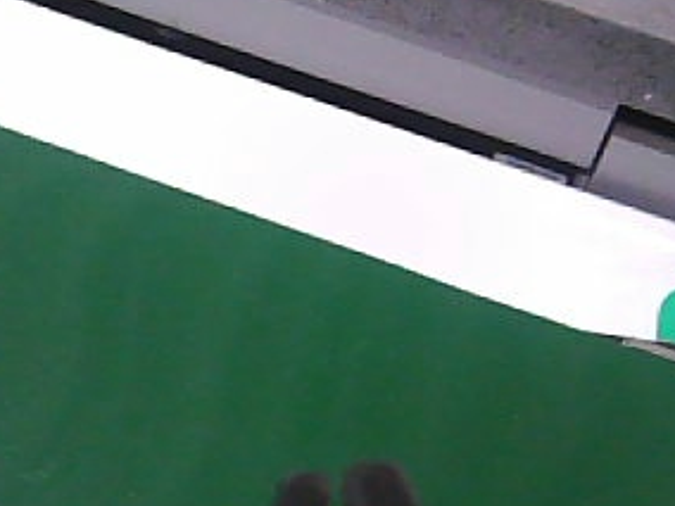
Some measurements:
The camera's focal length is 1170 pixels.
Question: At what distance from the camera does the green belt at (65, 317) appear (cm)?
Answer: 35.3

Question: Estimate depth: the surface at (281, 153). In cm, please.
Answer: 54.9

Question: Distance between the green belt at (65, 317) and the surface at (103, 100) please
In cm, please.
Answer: 21.7

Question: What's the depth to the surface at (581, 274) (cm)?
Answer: 53.2

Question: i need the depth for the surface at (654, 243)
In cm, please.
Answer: 56.4

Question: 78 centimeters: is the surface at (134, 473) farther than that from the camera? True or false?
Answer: False

